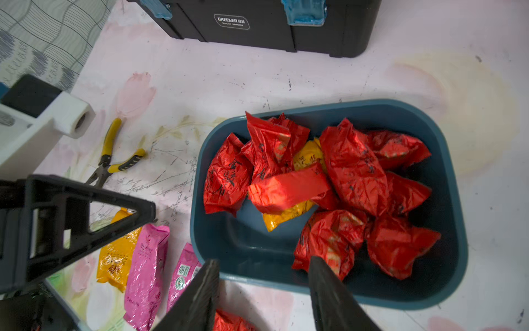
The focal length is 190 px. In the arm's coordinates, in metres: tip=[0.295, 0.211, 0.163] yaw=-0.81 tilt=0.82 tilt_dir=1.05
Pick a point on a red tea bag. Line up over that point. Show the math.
Red tea bag: at (226, 184)
Going straight down, the gripper lands at: (294, 246)
Error right in the picture ≈ -0.079 m
Error up in the picture ≈ 0.066 m
Picture right, in the arm's axes = (cos(yaw), sin(yaw)) = (cos(-0.81), sin(-0.81)) = (0.689, -0.724)
Picture up, in the arm's axes = (-sin(yaw), cos(yaw)) = (0.724, 0.689)
Move = error right × picture right + error up × picture up = -0.079 × (0.689, -0.724) + 0.066 × (0.724, 0.689) = (-0.007, 0.103) m
Goal = tip + move = (0.295, 0.211) + (-0.007, 0.103) = (0.288, 0.314) m
Length of the move = √((-0.007)² + 0.103²) = 0.103 m
Lined up already (within 0.02 m)? 0.103 ≥ 0.02, so no
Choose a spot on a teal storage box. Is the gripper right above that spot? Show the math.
Teal storage box: at (254, 253)
Going straight down, the gripper lands at: (294, 246)
Error right in the picture ≈ -0.055 m
Error up in the picture ≈ -0.011 m
Picture right, in the arm's axes = (cos(yaw), sin(yaw)) = (cos(-0.81), sin(-0.81)) = (0.689, -0.724)
Picture up, in the arm's axes = (-sin(yaw), cos(yaw)) = (0.724, 0.689)
Move = error right × picture right + error up × picture up = -0.055 × (0.689, -0.724) + (-0.011) × (0.724, 0.689) = (-0.046, 0.032) m
Goal = tip + move = (0.295, 0.211) + (-0.046, 0.032) = (0.249, 0.243) m
Length of the move = √((-0.046)² + 0.032²) = 0.056 m
Lined up (within 0.02 m)? 0.056 ≥ 0.02, so no
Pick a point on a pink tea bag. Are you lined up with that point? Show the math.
Pink tea bag: at (144, 283)
Going straight down, the gripper lands at: (294, 246)
Error right in the picture ≈ -0.200 m
Error up in the picture ≈ -0.049 m
Picture right, in the arm's axes = (cos(yaw), sin(yaw)) = (cos(-0.81), sin(-0.81)) = (0.689, -0.724)
Picture up, in the arm's axes = (-sin(yaw), cos(yaw)) = (0.724, 0.689)
Move = error right × picture right + error up × picture up = -0.200 × (0.689, -0.724) + (-0.049) × (0.724, 0.689) = (-0.173, 0.111) m
Goal = tip + move = (0.295, 0.211) + (-0.173, 0.111) = (0.122, 0.322) m
Length of the move = √((-0.173)² + 0.111²) = 0.206 m
Lined up (within 0.02 m)? 0.206 ≥ 0.02, so no
